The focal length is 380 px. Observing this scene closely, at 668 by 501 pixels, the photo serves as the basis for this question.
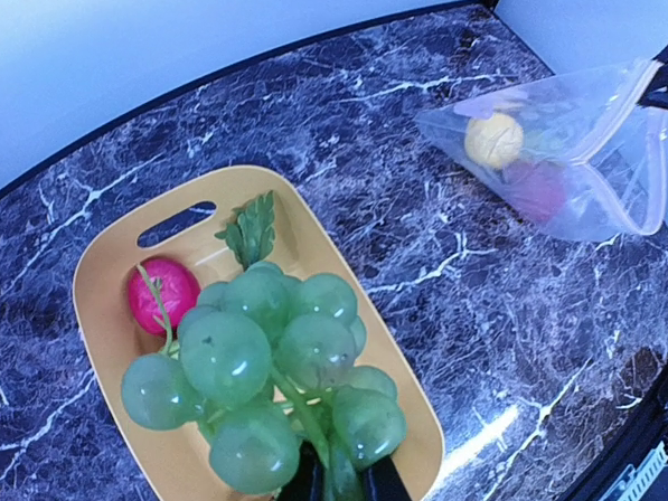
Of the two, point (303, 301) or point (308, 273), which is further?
point (308, 273)

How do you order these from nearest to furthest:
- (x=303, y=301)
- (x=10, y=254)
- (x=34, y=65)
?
(x=303, y=301)
(x=34, y=65)
(x=10, y=254)

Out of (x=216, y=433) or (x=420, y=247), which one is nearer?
(x=216, y=433)

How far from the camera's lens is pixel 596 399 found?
0.39 m

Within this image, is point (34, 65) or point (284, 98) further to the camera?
point (284, 98)

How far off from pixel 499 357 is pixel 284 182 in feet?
0.99

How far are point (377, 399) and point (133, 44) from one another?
0.49 metres

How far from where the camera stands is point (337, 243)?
0.42 meters

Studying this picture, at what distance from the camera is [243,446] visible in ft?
0.23

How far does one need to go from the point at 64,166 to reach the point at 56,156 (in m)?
0.03

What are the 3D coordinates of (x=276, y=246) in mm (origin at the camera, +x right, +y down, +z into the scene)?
(-60, -4, 400)

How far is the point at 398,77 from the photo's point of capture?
511 mm

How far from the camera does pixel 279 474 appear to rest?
70 mm

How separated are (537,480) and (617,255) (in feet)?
1.10

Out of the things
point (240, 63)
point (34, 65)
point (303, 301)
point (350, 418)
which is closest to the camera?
point (350, 418)

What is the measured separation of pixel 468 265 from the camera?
0.43m

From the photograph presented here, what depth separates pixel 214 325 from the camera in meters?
0.08

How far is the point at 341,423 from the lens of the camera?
75mm

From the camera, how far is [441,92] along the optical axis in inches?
20.14

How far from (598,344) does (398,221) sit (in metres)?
0.32

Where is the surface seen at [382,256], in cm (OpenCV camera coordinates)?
(5.3, 0.7, 42.1)

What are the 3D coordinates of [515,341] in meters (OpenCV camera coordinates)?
(0.210, 0.106, 0.404)

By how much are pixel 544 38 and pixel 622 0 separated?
0.659 ft
